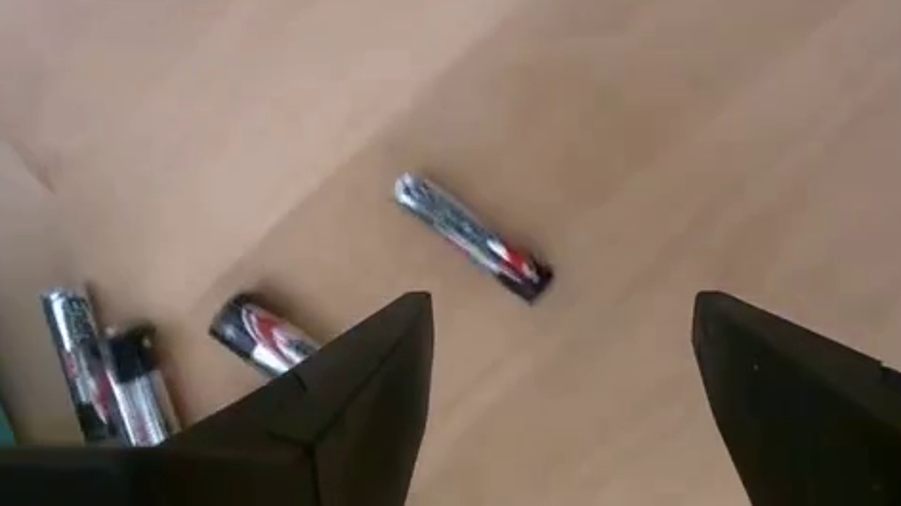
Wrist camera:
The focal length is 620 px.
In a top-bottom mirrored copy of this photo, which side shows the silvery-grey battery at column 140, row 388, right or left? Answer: left
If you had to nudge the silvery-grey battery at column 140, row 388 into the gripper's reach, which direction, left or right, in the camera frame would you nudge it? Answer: right
